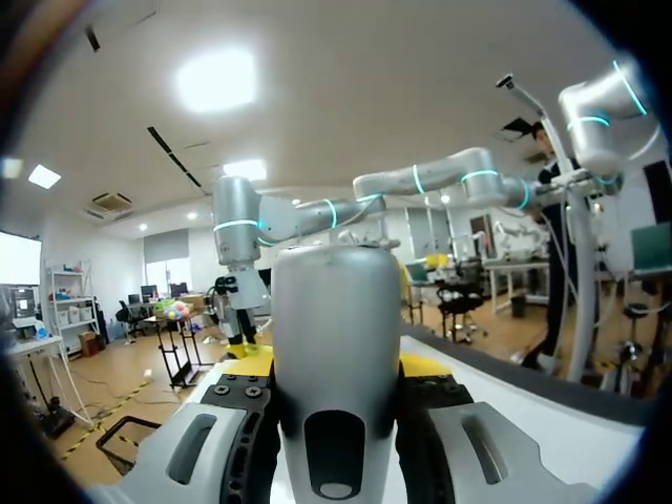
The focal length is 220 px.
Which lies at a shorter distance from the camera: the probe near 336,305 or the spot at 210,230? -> the probe near 336,305
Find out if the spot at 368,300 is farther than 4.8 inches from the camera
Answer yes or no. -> no
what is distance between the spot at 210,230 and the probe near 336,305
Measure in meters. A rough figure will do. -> 5.21 meters
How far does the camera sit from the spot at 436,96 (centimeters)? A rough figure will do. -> 175 centimeters
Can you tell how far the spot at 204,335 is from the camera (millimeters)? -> 3621 millimeters
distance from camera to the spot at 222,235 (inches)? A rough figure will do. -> 16 inches
